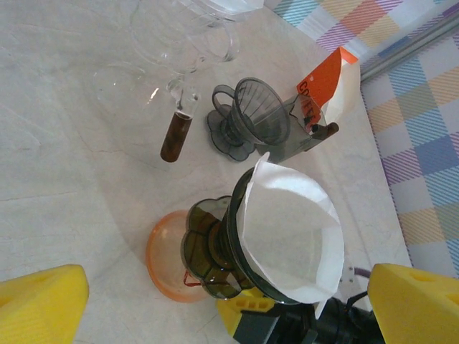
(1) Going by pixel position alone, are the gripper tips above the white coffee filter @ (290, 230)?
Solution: no
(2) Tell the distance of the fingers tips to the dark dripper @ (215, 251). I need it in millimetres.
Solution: approximately 145 mm
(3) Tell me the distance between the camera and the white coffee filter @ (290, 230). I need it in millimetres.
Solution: approximately 194 mm
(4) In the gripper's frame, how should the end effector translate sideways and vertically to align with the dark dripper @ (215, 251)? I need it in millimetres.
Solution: 9 mm left, 90 mm down
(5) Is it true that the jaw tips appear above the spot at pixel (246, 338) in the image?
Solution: yes
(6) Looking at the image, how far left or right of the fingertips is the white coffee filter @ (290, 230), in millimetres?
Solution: 45 mm right
